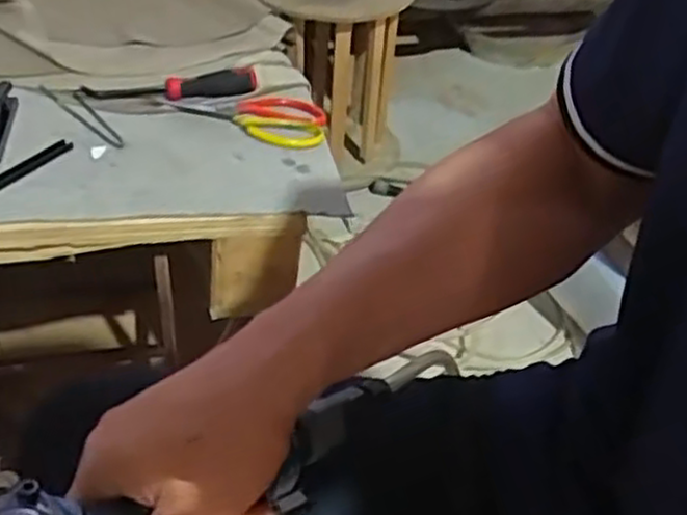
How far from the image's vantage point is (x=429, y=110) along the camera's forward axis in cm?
173.5

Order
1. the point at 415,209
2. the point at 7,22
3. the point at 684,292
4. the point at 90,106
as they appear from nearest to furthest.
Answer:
the point at 684,292
the point at 415,209
the point at 90,106
the point at 7,22

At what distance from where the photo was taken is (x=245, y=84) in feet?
3.029

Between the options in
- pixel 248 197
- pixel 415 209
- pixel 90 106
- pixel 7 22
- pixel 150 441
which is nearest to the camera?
pixel 150 441

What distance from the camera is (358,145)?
159.8 centimetres

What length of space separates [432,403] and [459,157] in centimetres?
20.2

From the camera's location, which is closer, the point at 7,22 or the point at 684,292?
the point at 684,292

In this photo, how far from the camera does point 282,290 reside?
2.741ft

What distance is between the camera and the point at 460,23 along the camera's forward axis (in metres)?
1.952

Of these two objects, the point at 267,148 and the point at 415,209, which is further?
the point at 267,148

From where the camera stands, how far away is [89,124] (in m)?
0.845

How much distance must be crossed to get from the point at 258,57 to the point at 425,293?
634 mm

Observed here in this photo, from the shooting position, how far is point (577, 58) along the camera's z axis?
0.412 meters

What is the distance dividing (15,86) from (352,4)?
66.0cm

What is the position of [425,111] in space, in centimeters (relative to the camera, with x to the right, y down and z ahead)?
(17.9, -31.8, 172.6)

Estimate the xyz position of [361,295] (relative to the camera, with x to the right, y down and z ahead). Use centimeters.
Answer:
(0.9, 1.8, 38.1)

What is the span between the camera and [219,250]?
767 mm

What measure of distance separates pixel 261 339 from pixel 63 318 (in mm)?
829

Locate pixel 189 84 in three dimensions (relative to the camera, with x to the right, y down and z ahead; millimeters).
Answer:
(-174, -196, 896)

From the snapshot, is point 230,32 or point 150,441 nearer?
point 150,441

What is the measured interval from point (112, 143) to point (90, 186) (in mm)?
75

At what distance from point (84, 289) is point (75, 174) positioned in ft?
0.784

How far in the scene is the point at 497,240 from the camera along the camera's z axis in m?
0.417
